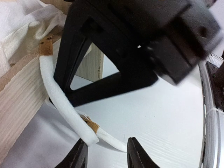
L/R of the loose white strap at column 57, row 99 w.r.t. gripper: left
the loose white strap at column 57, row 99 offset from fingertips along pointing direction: 0.3 in
